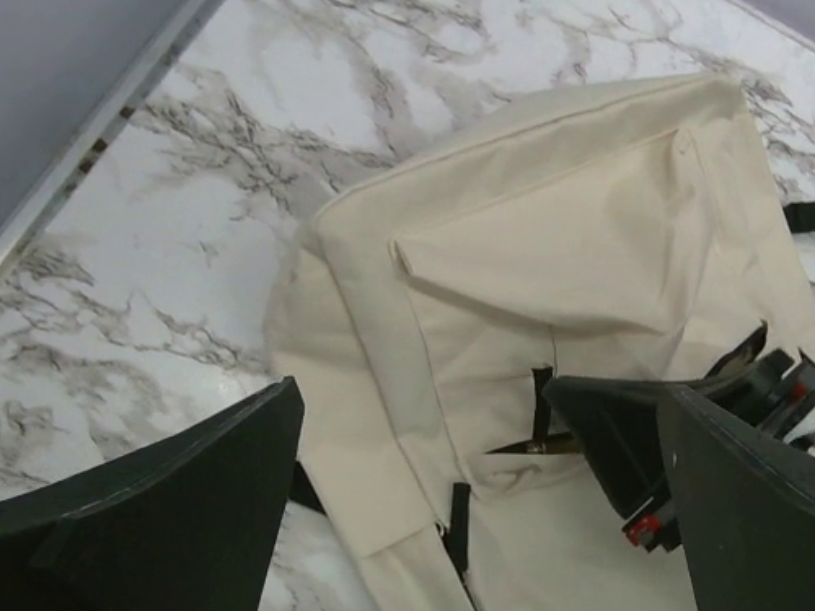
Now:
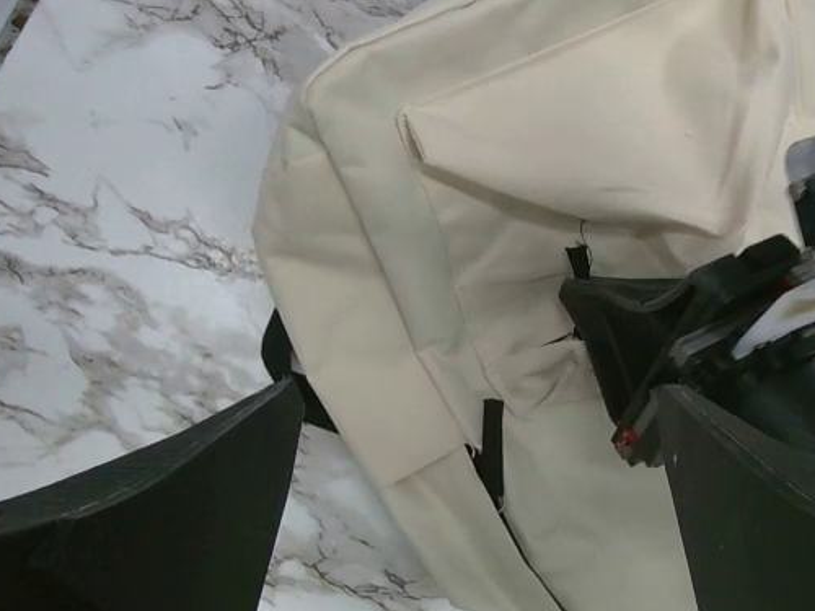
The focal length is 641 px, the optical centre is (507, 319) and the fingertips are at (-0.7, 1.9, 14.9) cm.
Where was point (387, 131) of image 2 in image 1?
[379, 252]
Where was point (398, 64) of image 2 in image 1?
[389, 202]
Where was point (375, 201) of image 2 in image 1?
[367, 308]
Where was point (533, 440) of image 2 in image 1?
[496, 524]
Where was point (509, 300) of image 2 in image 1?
[481, 396]
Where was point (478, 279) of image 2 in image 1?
[455, 376]
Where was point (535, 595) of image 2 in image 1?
out of view
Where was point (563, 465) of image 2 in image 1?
[523, 547]
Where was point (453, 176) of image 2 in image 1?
[436, 287]
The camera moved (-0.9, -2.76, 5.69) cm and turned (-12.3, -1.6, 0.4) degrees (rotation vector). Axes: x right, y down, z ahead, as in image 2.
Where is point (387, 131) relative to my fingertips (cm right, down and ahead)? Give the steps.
Match in image 1: (379, 252)
Lens distortion: small
With the camera's turn undone = (379, 252) rotated by (12.3, 1.6, -0.4) degrees = (391, 109)
Shift in y = 109 − 131 = -22 px
Pixels from centre = 109 − 319 = -210 px
Depth = (focal length × move down − pixels from centre × move ahead) / shift = (641 × (-2.76) − (-210) × 5.69) / (-22) = (-1769.16 − (-1194.9)) / (-22) = -574.26 / (-22) = 26.1 cm
Right of the camera = (x − centre x) × depth / focal length = (387 − 507) × 26.1 / 641 = -4.9 cm
Down from the camera = (y − centre y) × depth / focal length = (131 − 319) × 26.1 / 641 = -7.7 cm
From the fingertips = (right, down, depth) − fingertips = (-4.9, -7.7, 26.1) − (-0.7, 1.9, 14.9) = (-4.2, -9.6, 11.2) cm
Between the fingers? no
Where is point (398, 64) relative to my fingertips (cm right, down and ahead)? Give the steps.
Match in image 1: (389, 202)
Lens distortion: small, but the shift is too small to rely on once the turn is undone
Estimated depth ≈ 25.4 cm
Right of the camera = (x − centre x) × depth / focal length = (398 − 507) × 25.4 / 641 = -4.3 cm
Down from the camera = (y − centre y) × depth / focal length = (64 − 319) × 25.4 / 641 = -10.1 cm
From the fingertips = (right, down, depth) − fingertips = (-4.3, -10.1, 25.4) − (-0.7, 1.9, 14.9) = (-3.6, -12.0, 10.5) cm
Between the fingers? no
